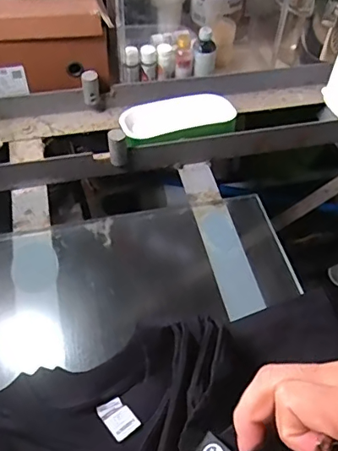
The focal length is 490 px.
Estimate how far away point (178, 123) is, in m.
0.762
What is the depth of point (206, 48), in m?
0.818
